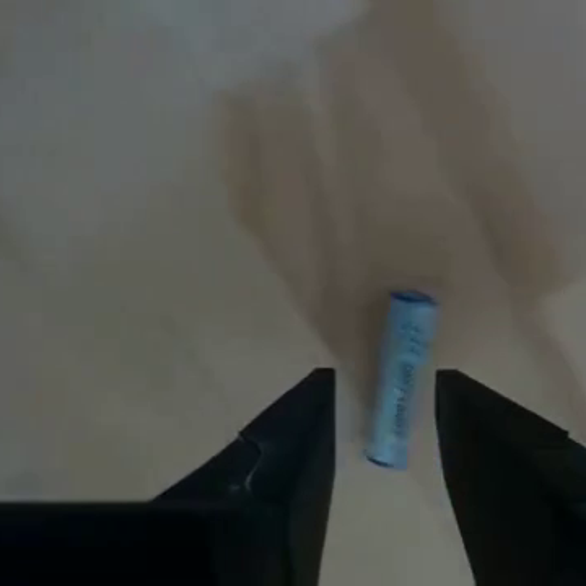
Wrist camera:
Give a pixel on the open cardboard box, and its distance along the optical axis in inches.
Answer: This image doesn't seem to have an open cardboard box in it.
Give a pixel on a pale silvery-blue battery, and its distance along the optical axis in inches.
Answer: (x=399, y=380), 5 inches
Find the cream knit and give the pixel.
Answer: I can't tell, because I don't see any cream knit.
